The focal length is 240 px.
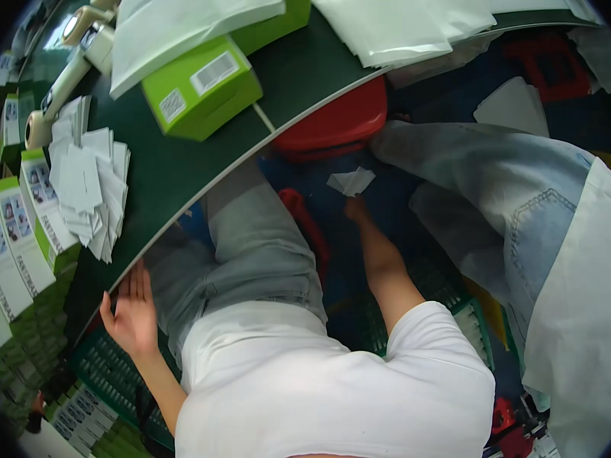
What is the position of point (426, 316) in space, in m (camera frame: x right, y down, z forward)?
(0.144, 0.104, 0.242)

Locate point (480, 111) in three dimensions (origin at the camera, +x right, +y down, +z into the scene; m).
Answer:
(0.739, -0.514, 0.709)

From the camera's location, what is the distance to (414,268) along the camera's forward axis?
0.93 metres

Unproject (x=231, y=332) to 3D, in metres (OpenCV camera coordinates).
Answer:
(-0.101, 0.140, 0.288)

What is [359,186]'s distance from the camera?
897 millimetres

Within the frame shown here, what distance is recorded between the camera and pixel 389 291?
1.093 feet

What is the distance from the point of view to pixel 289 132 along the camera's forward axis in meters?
0.43

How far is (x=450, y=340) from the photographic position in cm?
18.8

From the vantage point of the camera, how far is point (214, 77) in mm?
105

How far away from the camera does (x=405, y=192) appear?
2.876ft

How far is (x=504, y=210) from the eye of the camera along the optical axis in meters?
0.22

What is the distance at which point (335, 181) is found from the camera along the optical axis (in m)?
0.90

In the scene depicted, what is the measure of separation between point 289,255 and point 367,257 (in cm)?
16.3
